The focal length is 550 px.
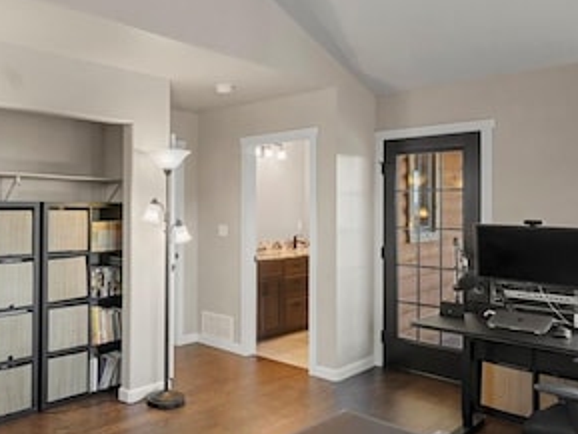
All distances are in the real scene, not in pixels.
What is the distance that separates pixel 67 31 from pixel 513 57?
3.23 m

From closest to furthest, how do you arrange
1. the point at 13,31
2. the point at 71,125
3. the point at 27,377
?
the point at 13,31 → the point at 27,377 → the point at 71,125

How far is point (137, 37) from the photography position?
311 cm

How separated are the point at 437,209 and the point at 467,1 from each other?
5.94ft

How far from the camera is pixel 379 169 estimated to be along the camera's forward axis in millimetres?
5288

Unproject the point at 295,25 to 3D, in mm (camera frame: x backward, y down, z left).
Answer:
(-4125, -1434, -16)

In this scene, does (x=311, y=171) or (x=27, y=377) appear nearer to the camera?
(x=27, y=377)

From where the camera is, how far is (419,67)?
4.72 meters

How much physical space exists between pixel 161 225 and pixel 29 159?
113 centimetres

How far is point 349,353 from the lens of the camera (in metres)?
4.97

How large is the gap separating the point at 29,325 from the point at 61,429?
0.72 meters

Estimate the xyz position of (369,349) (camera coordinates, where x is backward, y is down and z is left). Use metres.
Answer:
(-5.25, 1.22, -0.69)

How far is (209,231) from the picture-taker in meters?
5.71

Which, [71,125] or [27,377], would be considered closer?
[27,377]

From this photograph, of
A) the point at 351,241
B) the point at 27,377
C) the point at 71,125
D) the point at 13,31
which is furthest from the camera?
the point at 351,241

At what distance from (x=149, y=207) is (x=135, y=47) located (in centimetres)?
122

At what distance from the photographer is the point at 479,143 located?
4792mm

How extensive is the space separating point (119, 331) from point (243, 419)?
1.16 meters

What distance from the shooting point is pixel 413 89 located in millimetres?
5097

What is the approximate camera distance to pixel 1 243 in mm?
3396

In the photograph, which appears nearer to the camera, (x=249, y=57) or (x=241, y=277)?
(x=249, y=57)

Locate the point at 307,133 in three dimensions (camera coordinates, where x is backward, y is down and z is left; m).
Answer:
(-4.96, -0.75, -0.12)

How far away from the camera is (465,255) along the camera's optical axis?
4.51m
